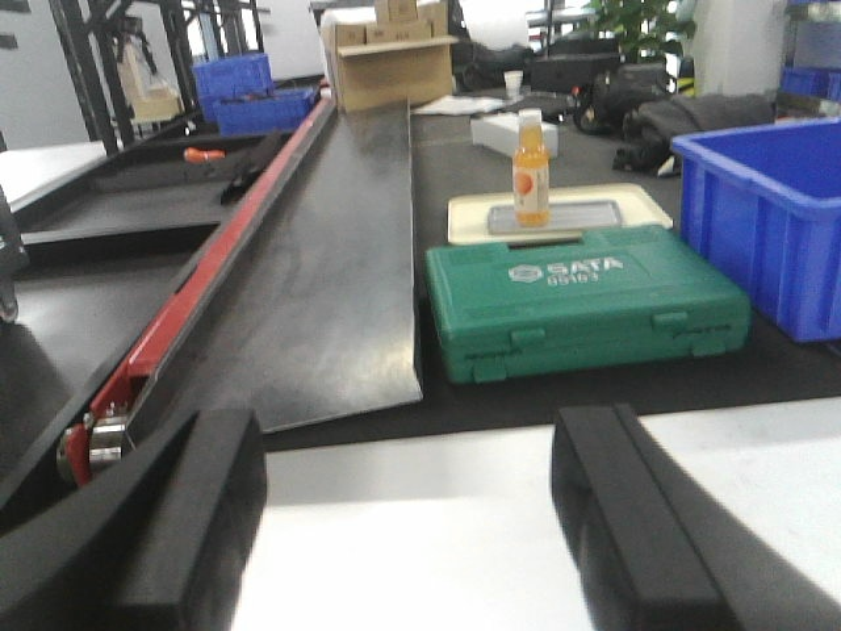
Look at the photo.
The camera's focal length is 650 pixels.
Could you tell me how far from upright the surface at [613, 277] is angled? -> Approx. 87 deg
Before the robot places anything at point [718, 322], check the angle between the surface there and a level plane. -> Approx. 82 deg
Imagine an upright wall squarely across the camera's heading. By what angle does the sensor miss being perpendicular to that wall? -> Approx. 60 deg
